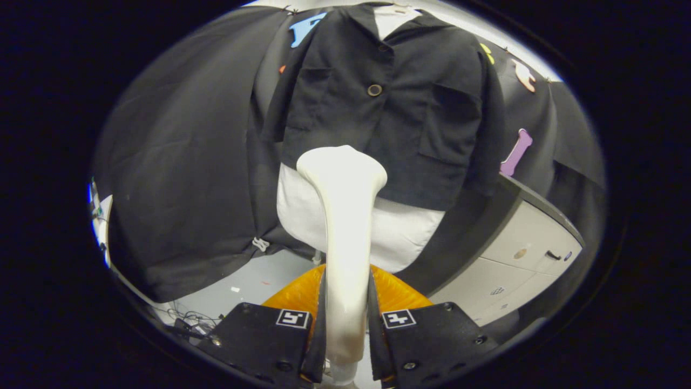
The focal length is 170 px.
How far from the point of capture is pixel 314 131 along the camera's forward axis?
0.280 meters

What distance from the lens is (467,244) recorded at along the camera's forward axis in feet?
0.999

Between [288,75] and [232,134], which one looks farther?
[232,134]

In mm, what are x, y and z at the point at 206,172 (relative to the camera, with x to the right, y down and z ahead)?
(-735, -147, 646)

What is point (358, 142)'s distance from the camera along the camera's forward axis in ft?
0.878

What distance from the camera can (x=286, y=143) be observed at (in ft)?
0.997

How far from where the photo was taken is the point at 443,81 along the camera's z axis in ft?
0.661

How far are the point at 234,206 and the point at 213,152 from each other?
17.12 inches

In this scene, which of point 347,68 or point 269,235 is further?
point 269,235

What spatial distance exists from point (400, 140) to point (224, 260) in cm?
141.9

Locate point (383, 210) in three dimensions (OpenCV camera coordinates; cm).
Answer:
(5.7, 2.7, 29.9)

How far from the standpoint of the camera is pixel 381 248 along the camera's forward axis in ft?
1.040

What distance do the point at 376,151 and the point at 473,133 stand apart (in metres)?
0.181

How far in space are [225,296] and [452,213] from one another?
1.362 metres

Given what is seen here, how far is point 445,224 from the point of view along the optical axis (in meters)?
0.372

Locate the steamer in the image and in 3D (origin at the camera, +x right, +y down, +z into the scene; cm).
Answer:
(345,227), at (-0.4, 2.6, 13.1)

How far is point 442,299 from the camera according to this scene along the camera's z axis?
1.085ft

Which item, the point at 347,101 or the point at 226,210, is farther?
the point at 226,210
